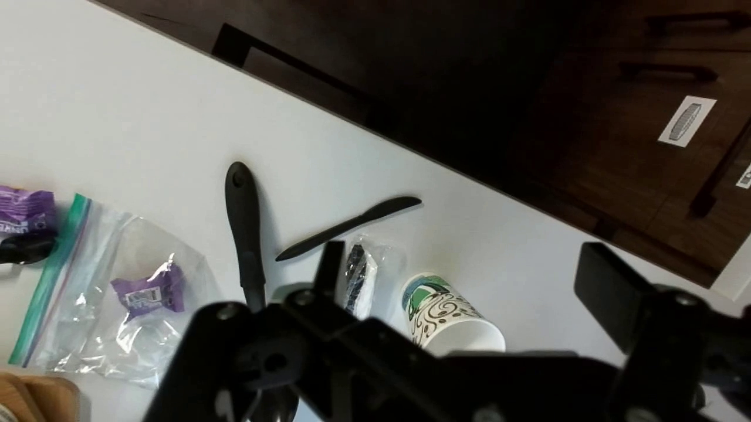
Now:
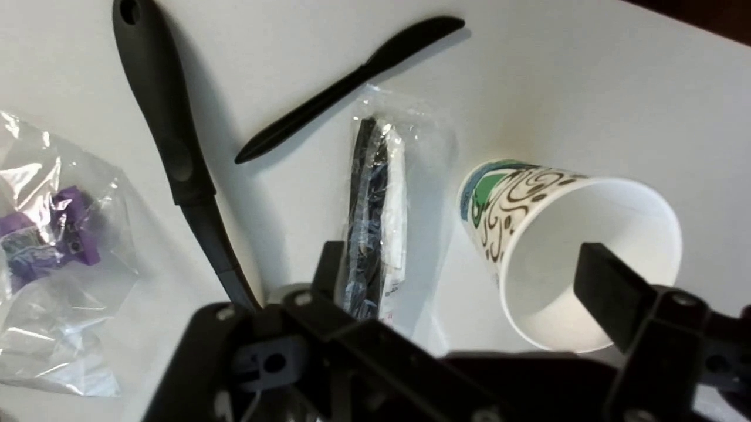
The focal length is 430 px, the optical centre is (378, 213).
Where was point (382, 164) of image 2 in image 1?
[363, 277]
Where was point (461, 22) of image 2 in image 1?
[419, 201]
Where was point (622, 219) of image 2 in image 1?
[481, 332]
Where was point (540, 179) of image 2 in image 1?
[445, 306]
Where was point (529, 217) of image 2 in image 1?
[436, 331]
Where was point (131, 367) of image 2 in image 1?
hidden
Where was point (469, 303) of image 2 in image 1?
hidden
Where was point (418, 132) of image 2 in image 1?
[385, 255]
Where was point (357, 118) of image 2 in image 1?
[351, 243]
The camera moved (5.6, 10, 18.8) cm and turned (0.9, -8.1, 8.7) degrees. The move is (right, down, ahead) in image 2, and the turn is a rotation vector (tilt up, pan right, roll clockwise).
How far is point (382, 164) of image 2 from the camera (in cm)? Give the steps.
Match in image 1: (363, 277)
Lens distortion: small
Corrected for the turn = (363, 277) rotated by (-0.9, 8.1, -8.7) degrees = (434, 281)
Shift in y = 281 - 164 = 117 px
Pixels from centre = 281 - 213 = 68 px
Depth = (focal length * move down - pixels from centre * move ahead) / shift = (430 * 10 - 68 * 18.8) / 117 = (4300 - 1278.4) / 117 = 3021.6 / 117 = 25.8 cm
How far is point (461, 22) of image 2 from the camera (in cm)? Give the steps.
Match in image 1: (419, 201)
Lens distortion: small
Corrected for the turn = (419, 201) rotated by (-0.9, 8.1, -8.7) degrees = (479, 197)
Shift in y = 197 - 22 = 175 px
Pixels from centre = 197 - 213 = -16 px
Depth = (focal length * move down - pixels from centre * move ahead) / shift = (430 * 10 - (-16) * 18.8) / 175 = (4300 - (-300.8)) / 175 = 4600.8 / 175 = 26.3 cm
